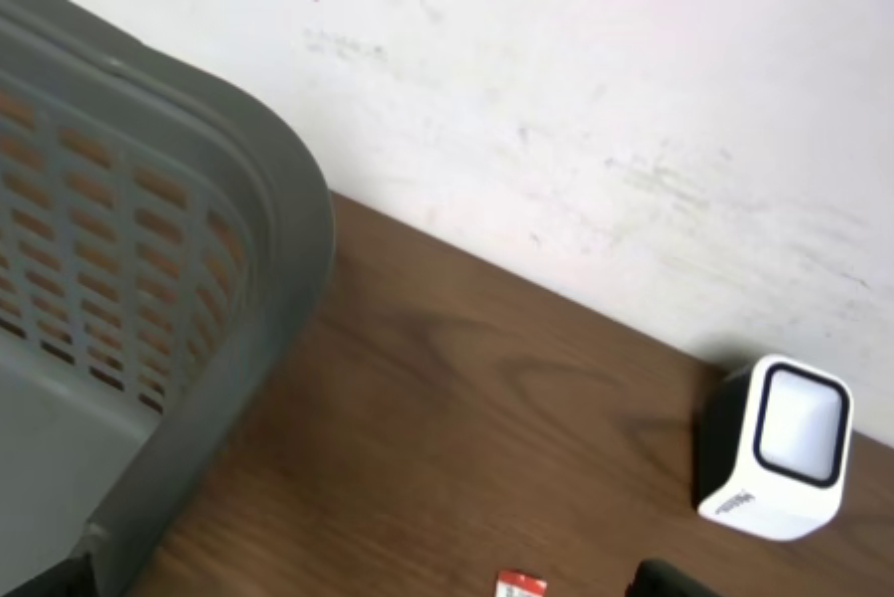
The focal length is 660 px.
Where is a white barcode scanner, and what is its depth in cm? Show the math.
Pixel: (772, 431)
Edges: (759, 535), (784, 358)
Span in pixels = sqrt((784 - 759)^2 + (535 - 358)^2) = 179 px
Actual span: about 14.0 cm
Distance from the camera = focal length * actual span / span in pixels = 660 * 14.0 / 179 = 51.6 cm
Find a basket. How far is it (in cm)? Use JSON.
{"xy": [23, 214], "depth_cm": 32.4}
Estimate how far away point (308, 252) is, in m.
0.209
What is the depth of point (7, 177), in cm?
30.7
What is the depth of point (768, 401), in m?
0.490
